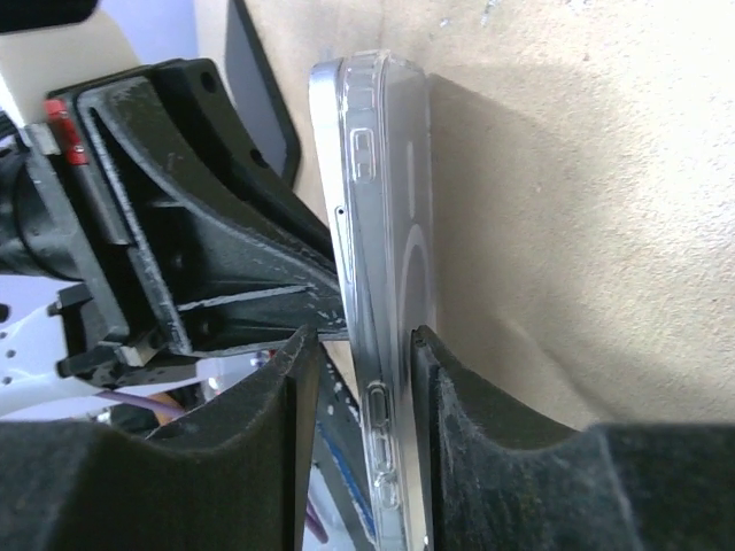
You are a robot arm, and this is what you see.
[request] Am I right that point (33, 247) is closer to the camera than point (474, 51), or not?
[A] Yes
[B] No
[reply] B
[request] Which is the more faraway one, point (598, 215) or point (9, 38)?
[A] point (9, 38)
[B] point (598, 215)
[reply] A
[request] Measure the straight-line distance from point (598, 215) to point (668, 357).
[A] 1.7 cm
[B] 3.6 cm
[C] 5.2 cm
[D] 2.5 cm
[reply] B
[request] Depth-wise, which is further back, point (130, 191) or point (361, 140)?
[A] point (361, 140)
[B] point (130, 191)
[reply] B
[request] What's the as-the-crow-flies distance from point (130, 191) to point (9, 38)?
[A] 13.6 cm
[B] 22.1 cm
[C] 8.4 cm
[D] 5.1 cm
[reply] D
[request] What's the range from the camera to point (668, 357)?
[A] 11.0 cm
[B] 5.1 cm
[reply] A
[request] Distance from point (474, 51) to point (33, 247)?
[A] 17.6 cm
[B] 27.5 cm
[reply] A
